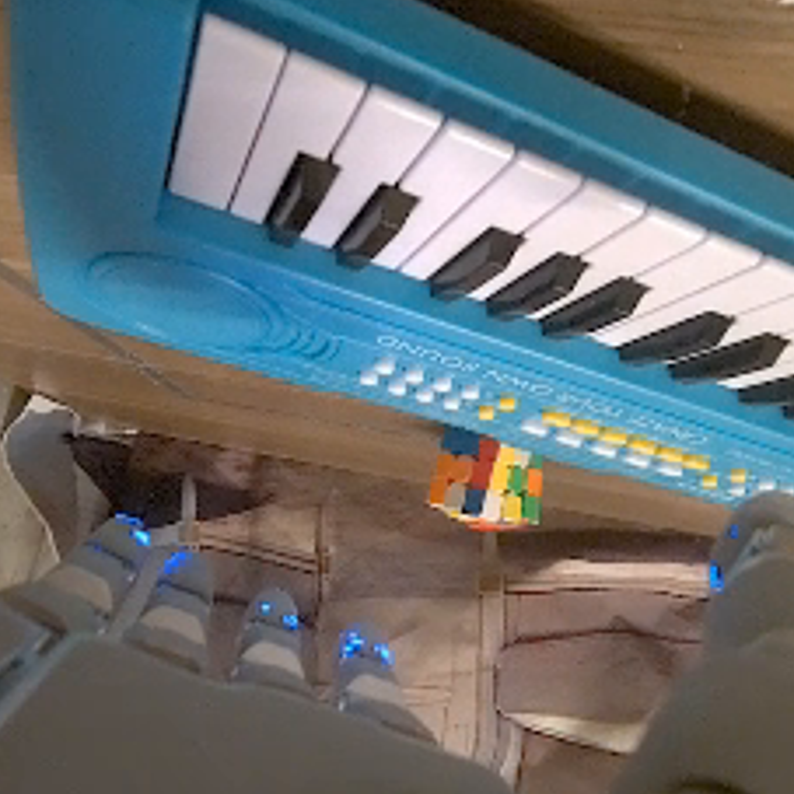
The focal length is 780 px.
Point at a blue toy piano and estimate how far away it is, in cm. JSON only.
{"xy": [341, 201], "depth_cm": 18.6}
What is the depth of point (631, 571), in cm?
83.0
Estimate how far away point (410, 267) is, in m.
0.214
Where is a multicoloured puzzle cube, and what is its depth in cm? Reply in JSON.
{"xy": [491, 473], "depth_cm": 51.9}
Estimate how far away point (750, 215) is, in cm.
17.5
